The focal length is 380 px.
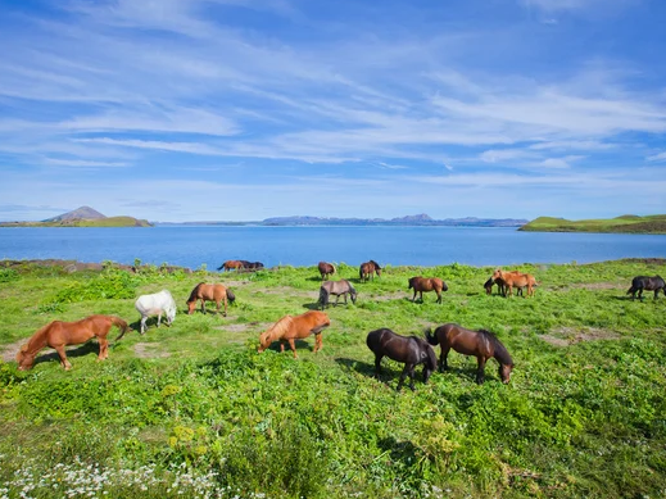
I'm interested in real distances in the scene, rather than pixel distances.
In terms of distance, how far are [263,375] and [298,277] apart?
66.8 ft

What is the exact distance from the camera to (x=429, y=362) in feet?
34.5

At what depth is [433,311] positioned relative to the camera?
19011mm

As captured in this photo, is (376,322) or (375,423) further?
(376,322)

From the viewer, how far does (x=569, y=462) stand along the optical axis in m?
7.15

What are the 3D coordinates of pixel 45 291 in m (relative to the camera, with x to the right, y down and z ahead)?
(-17.51, 2.61, 23.97)

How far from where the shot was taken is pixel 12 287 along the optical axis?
2569 cm

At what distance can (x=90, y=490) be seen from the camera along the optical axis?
5678 mm

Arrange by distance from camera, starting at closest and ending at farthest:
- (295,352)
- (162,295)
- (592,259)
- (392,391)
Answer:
(392,391) → (295,352) → (162,295) → (592,259)

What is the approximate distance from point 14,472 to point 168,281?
22.9 meters

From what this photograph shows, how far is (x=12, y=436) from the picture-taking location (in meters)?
7.82

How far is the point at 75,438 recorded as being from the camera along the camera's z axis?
7.25 meters

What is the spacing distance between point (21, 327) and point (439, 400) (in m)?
17.1

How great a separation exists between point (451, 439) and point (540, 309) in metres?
14.2

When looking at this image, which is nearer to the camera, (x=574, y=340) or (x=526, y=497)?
(x=526, y=497)

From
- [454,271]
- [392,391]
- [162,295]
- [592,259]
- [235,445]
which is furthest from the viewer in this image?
[592,259]

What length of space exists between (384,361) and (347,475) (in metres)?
5.65

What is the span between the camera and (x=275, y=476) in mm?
6290

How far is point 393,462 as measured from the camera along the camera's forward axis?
7.17 meters

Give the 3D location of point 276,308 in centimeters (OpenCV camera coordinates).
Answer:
(-289, 306, 1985)

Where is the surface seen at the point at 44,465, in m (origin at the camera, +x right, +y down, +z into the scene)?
(-4.86, 3.64, 6.61)

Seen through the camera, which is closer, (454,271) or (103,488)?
(103,488)

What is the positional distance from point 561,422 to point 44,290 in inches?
1114
